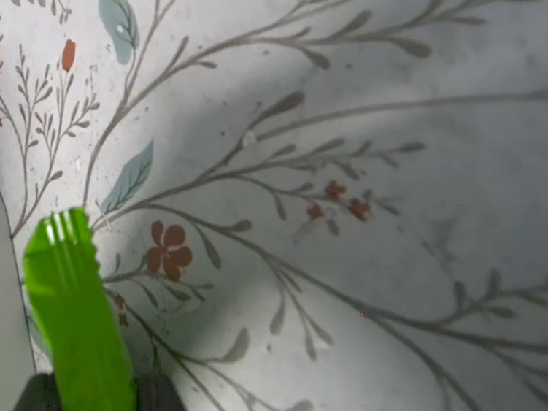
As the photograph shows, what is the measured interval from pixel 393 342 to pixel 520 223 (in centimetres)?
3.2

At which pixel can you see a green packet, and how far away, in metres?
(78,312), 0.089 metres

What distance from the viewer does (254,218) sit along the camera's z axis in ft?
0.418

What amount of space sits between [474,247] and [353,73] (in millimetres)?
37

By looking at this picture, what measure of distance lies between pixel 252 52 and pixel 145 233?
5.8 cm

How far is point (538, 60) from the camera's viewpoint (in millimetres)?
100

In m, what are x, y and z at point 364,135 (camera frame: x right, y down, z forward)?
(0.017, -0.014, 0.114)

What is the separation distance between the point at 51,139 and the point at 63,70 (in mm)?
24

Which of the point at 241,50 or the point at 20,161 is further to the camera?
the point at 20,161

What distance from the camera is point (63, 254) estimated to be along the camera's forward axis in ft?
0.305

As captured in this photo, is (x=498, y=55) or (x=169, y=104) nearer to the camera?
(x=498, y=55)

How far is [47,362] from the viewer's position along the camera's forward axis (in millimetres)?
174

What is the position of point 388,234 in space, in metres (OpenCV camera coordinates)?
(0.021, 0.004, 0.115)

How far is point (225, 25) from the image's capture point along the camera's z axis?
0.124m

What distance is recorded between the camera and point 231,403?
0.448ft

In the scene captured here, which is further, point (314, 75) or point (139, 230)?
point (139, 230)

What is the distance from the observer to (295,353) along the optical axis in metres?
0.127

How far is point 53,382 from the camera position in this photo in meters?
0.086
